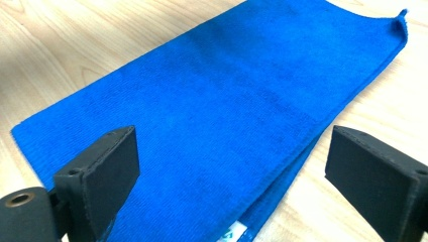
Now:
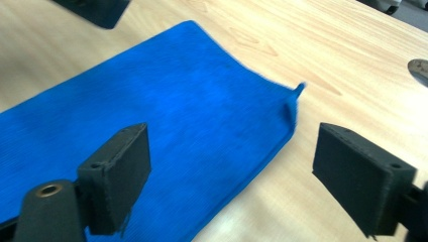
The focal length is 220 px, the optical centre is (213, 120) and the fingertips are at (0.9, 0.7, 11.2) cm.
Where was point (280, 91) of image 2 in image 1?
[381, 21]
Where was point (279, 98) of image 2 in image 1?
[382, 25]
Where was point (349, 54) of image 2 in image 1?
out of view
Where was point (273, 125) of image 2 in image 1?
[382, 43]
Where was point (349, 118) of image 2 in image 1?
out of view
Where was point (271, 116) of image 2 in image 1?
[379, 37]
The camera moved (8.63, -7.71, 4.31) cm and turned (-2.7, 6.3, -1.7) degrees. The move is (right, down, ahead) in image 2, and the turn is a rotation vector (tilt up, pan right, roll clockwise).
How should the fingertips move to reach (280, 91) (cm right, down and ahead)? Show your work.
In image 1: (381, 21)
Lens distortion: small
Without the rotation = (381, 21) rotated by (2.7, -6.3, 1.7) degrees = (351, 21)
Parallax in x = 351 - 280 = 71 px
Pixels from centre = 351 - 213 = 138 px
Depth = (focal length * move right - pixels from centre * move ahead) / parallax = (220 * 8.63 - 138 * 4.31) / 71 = (1898.6 - 594.78) / 71 = 1303.82 / 71 = 18.4 cm
Right of the camera = (x - centre x) * depth / focal length = (280 - 213) * 18.4 / 220 = 5.6 cm
Down from the camera = (y - centre y) * depth / focal length = (91 - 120) * 18.4 / 220 = -2.4 cm
Offset = (right, down, depth) - fingertips = (5.6, -2.4, 18.4) - (0.9, 0.7, 11.2) = (4.7, -3.1, 7.2) cm
Would closing now pinch that exact spot? no
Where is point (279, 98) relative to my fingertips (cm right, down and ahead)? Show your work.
In image 1: (382, 25)
Lens distortion: small
Without the rotation = (382, 25) rotated by (2.7, -6.3, 1.7) degrees = (352, 25)
Parallax in x = 352 - 279 = 73 px
Pixels from centre = 352 - 213 = 139 px
Depth = (focal length * move right - pixels from centre * move ahead) / parallax = (220 * 8.63 - 139 * 4.31) / 73 = (1898.6 - 599.09) / 73 = 1299.51 / 73 = 17.8 cm
Right of the camera = (x - centre x) * depth / focal length = (279 - 213) * 17.8 / 220 = 5.3 cm
Down from the camera = (y - centre y) * depth / focal length = (98 - 120) * 17.8 / 220 = -1.8 cm
Offset = (right, down, depth) - fingertips = (5.3, -1.8, 17.8) - (0.9, 0.7, 11.2) = (4.4, -2.5, 6.6) cm
Would closing now pinch that exact spot? no
